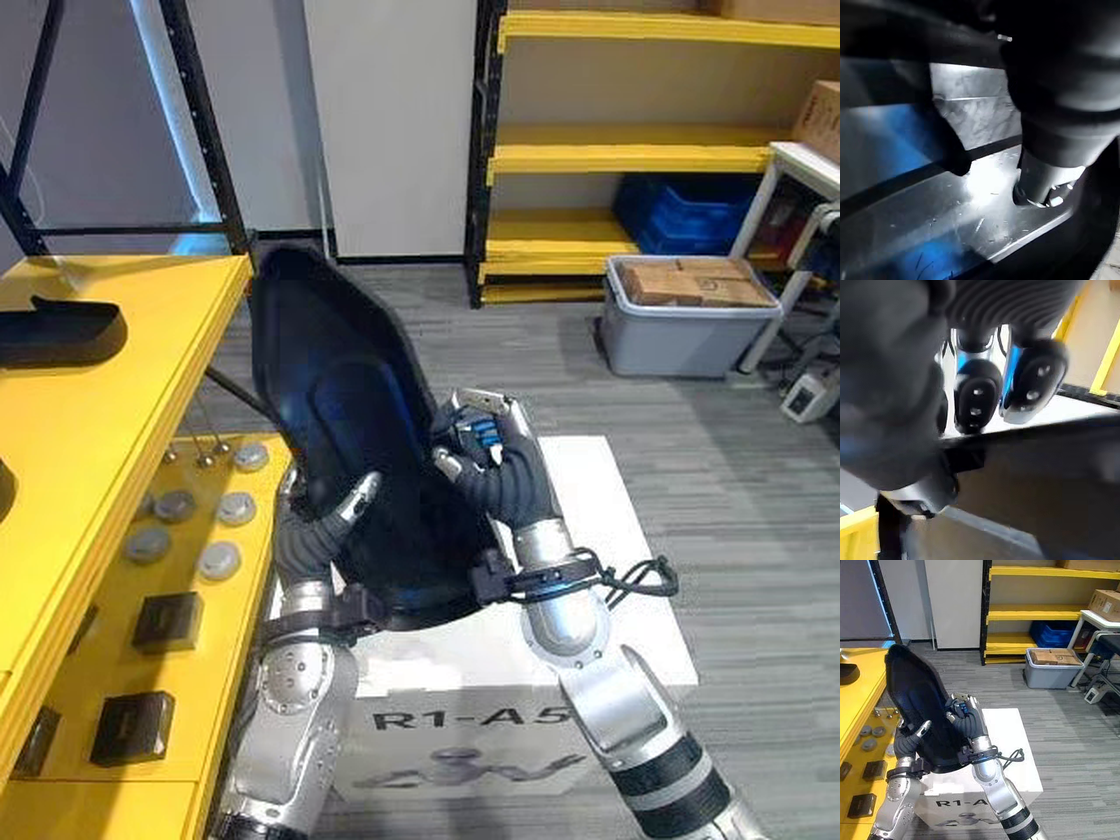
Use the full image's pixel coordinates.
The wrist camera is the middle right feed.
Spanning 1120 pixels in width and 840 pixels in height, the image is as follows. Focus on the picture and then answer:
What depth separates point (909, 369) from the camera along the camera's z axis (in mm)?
59

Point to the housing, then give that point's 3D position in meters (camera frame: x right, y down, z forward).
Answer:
(1087, 489), at (0.042, 0.028, 0.098)

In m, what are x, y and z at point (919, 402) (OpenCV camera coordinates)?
(-0.016, -0.004, 0.063)

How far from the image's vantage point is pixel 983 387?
0.108 meters

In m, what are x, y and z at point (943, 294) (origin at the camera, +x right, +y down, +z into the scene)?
(-0.009, -0.029, 0.059)

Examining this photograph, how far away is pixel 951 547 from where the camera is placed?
14.5cm

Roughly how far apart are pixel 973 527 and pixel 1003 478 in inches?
1.71

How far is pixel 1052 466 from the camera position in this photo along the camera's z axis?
0.327ft

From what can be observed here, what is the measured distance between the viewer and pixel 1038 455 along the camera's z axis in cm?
10.0

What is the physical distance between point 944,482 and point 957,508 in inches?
2.13

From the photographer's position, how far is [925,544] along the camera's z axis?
155 mm

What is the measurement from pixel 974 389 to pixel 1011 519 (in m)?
0.067

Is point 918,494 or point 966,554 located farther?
point 966,554

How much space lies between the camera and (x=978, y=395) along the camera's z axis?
0.361ft

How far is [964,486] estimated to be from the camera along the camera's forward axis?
12.6 cm

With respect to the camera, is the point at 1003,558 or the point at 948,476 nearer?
the point at 948,476

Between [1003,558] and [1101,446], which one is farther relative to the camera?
[1003,558]
